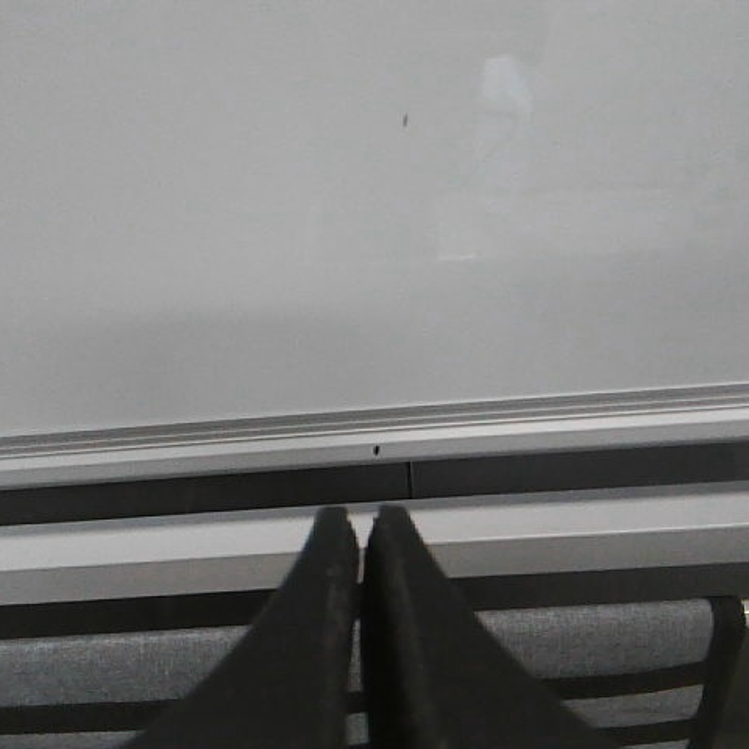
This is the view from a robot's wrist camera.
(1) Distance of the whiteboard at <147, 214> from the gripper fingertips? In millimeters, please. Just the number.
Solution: 144
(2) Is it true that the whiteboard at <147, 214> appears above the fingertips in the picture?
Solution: yes
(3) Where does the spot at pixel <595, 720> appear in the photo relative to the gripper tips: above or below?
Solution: below
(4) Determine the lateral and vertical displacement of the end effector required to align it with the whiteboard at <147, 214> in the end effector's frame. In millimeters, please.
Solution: 60 left; 28 up
